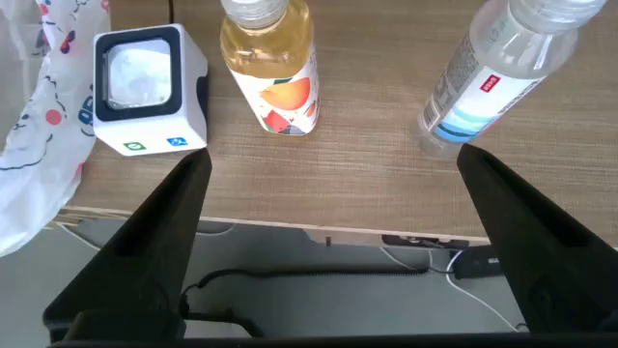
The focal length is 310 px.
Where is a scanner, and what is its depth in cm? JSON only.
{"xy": [145, 87], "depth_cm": 29.7}
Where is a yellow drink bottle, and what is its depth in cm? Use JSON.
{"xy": [275, 67], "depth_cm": 21.0}
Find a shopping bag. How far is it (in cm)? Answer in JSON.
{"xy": [40, 145], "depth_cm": 27.4}
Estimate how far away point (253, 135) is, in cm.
33.8
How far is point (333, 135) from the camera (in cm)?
33.1
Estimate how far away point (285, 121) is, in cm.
29.0
